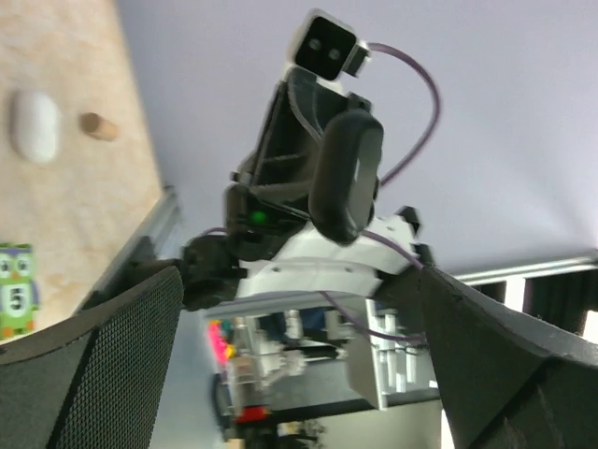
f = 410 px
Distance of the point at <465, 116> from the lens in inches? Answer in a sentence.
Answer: It's about 30.7 in away.
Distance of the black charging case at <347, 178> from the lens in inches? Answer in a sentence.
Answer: It's about 7.5 in away.
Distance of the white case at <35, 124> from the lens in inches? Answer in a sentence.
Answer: It's about 13.8 in away.
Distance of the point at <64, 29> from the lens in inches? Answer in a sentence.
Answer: It's about 17.1 in away.
